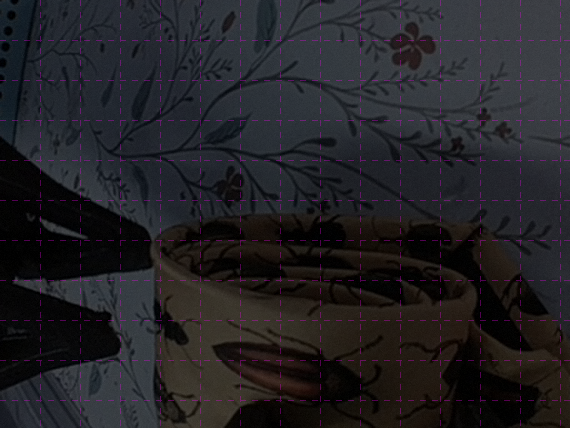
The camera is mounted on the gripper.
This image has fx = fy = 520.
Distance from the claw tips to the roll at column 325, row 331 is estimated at 2.8 centimeters.
